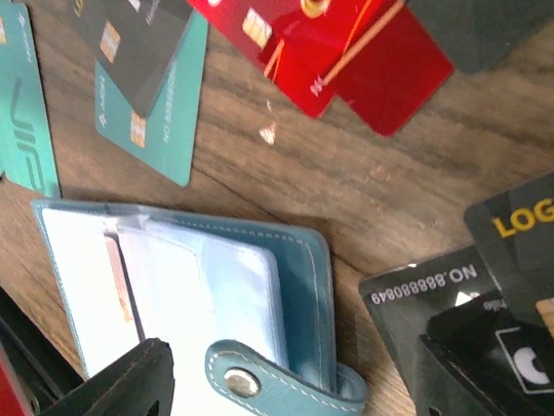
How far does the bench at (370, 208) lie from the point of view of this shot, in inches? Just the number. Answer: 4
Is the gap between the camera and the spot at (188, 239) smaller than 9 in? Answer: Yes
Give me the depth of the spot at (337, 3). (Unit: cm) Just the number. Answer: 9
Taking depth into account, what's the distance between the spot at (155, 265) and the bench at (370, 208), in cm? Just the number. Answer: 8
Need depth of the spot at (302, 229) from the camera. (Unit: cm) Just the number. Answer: 11
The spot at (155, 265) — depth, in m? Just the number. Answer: 0.14
